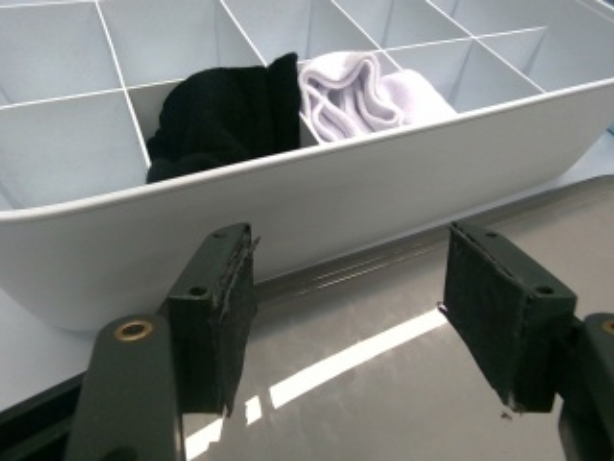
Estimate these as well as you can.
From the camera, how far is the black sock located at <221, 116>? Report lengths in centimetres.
Around 15.0cm.
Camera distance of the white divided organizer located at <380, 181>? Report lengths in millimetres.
151mm.
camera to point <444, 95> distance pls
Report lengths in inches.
That's 9.8in.
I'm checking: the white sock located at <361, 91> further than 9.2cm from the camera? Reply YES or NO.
YES
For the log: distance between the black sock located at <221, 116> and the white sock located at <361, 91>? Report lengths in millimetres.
Close to 62mm.
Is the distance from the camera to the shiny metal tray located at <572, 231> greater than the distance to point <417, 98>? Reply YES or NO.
YES
